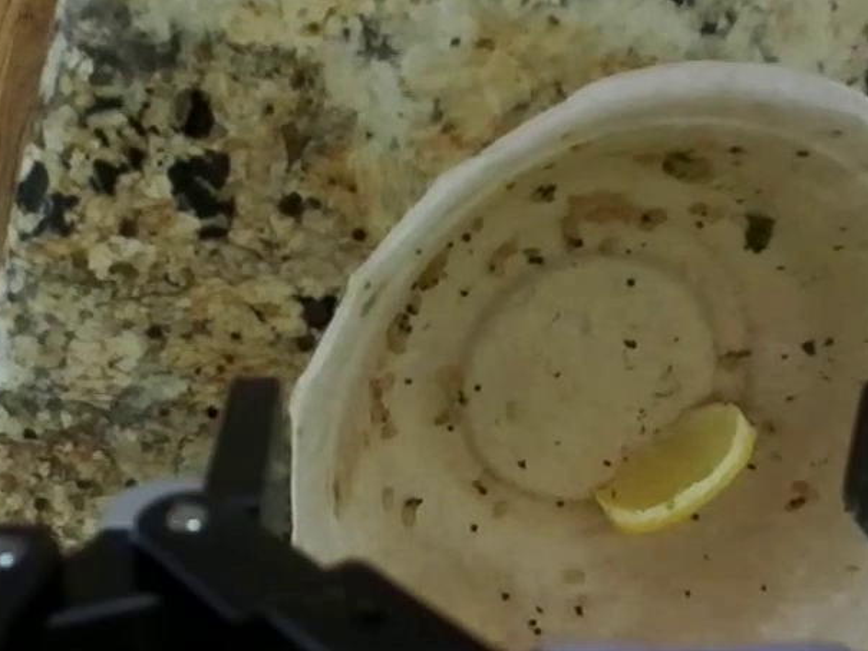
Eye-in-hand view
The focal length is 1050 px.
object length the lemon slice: 0.053 m
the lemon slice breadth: 0.026 m
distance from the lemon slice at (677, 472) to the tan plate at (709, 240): 0.074 m
